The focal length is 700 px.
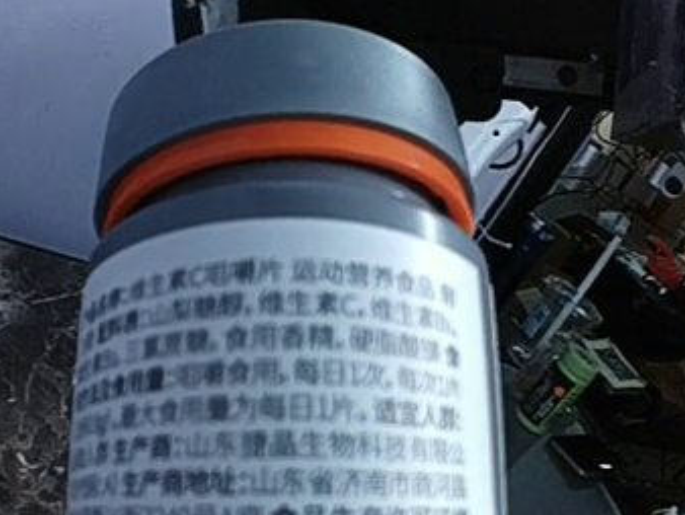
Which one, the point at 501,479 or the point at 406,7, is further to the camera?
the point at 406,7

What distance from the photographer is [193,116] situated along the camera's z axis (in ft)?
0.249

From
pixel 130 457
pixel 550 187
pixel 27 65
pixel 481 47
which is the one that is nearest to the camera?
pixel 130 457

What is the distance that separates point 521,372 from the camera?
0.868 metres

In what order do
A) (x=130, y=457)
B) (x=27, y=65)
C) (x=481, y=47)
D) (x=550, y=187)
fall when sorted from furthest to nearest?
1. (x=550, y=187)
2. (x=27, y=65)
3. (x=481, y=47)
4. (x=130, y=457)

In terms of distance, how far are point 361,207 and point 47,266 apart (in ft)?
1.882

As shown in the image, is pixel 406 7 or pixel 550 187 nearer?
pixel 406 7

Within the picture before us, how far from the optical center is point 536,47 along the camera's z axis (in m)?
0.175

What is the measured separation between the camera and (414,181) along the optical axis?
0.080 m

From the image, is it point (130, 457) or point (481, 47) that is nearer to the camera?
point (130, 457)

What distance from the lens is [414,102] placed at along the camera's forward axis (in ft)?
0.264

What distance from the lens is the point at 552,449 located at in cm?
79.0

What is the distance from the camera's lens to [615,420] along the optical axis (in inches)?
116.71

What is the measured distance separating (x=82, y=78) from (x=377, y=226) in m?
0.596

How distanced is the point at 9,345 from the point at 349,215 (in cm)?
47.8

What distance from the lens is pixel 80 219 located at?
0.662 metres

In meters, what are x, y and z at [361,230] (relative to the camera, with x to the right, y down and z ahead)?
(0.002, -0.003, 0.067)

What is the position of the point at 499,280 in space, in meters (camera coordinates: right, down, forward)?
(0.190, 0.026, 0.830)

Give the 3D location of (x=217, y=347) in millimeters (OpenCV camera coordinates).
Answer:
(-11, 8, 62)

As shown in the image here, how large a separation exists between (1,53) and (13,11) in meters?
0.041

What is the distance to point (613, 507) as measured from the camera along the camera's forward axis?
75.5 cm

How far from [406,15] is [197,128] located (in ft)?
0.393

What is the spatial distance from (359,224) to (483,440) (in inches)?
0.98
